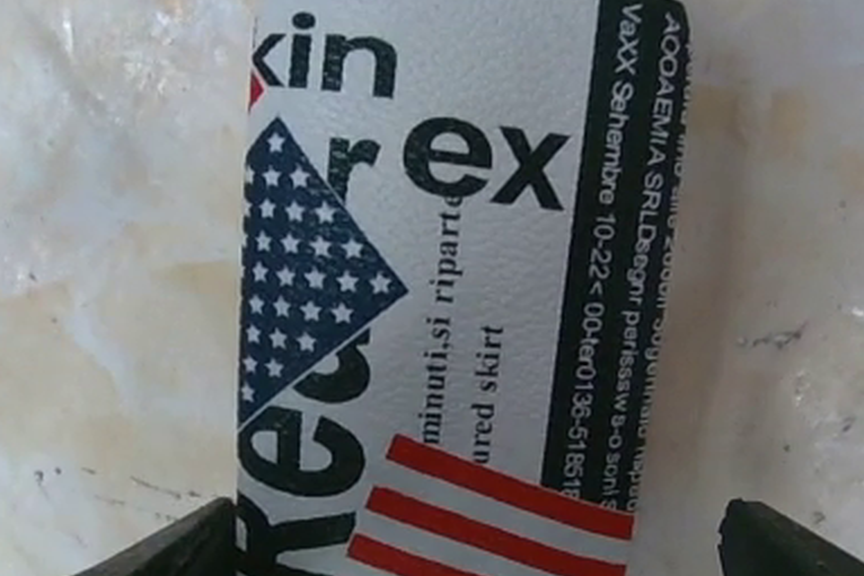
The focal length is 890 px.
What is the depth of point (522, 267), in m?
0.116
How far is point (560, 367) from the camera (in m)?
0.121
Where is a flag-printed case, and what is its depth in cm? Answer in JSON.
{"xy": [470, 48], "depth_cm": 11.0}
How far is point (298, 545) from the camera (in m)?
0.125
